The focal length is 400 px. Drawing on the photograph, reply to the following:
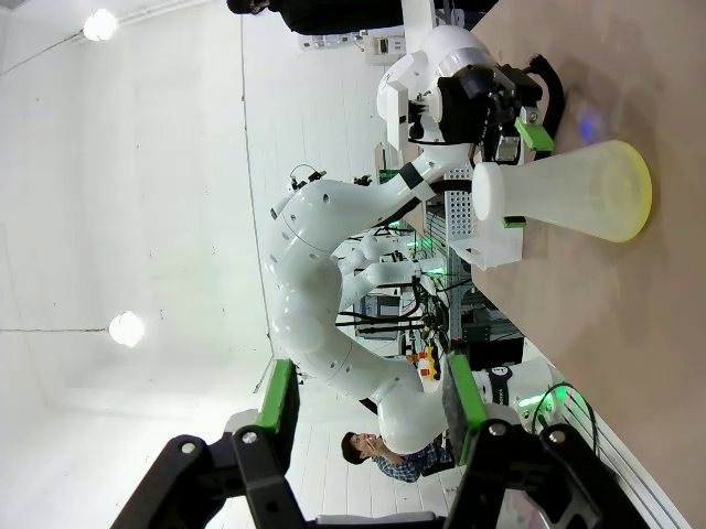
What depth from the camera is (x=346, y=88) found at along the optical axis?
13.813ft

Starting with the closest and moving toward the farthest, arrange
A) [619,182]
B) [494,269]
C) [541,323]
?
[619,182] < [541,323] < [494,269]

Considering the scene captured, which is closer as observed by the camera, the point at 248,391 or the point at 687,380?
the point at 687,380

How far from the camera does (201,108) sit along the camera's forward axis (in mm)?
4109

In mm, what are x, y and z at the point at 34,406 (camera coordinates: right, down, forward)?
(-4034, 1714, 3686)

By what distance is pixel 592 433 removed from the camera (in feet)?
2.03

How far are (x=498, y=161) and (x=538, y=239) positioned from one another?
0.25 m

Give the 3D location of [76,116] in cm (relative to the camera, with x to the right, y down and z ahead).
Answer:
(-346.4, -192.3, 388.7)

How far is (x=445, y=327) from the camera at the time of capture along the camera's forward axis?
1.97 meters

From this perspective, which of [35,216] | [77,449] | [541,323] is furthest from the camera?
[35,216]

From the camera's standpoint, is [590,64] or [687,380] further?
[590,64]

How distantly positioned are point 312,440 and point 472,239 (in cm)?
308.2

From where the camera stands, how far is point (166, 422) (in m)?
3.77

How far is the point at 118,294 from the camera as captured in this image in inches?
178.53

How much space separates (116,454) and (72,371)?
1880 millimetres

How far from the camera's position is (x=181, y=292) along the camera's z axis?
4624mm

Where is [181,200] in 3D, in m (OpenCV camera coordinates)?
(-2.022, -0.822, 4.347)

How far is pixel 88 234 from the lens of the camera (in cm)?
431.6

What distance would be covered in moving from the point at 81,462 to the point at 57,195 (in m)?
3.21

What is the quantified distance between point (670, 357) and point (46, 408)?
5.78 metres

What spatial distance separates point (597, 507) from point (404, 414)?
2.520 ft

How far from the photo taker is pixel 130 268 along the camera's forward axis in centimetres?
447.9

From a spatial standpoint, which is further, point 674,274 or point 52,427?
point 52,427
